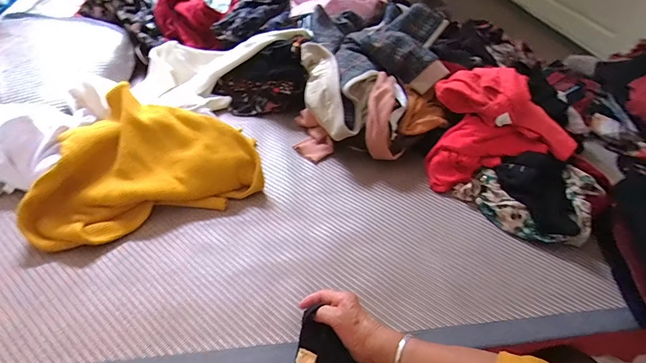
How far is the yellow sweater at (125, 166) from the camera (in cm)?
70.1
